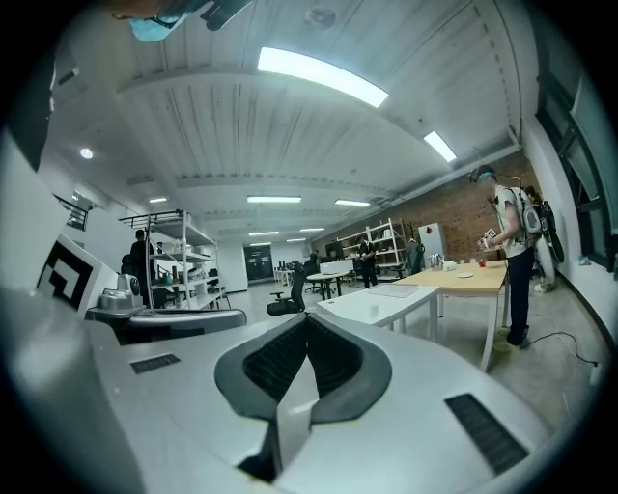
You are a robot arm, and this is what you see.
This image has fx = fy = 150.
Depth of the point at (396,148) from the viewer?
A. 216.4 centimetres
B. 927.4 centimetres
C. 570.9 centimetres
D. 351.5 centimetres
A.

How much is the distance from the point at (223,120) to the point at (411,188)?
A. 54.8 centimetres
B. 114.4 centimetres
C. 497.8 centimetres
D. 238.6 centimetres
C.

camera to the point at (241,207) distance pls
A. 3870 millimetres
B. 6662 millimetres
A.

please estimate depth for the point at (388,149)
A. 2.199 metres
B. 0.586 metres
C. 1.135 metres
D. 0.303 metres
A.

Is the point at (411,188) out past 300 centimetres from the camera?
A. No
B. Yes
B.

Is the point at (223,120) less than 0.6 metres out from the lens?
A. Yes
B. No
B.

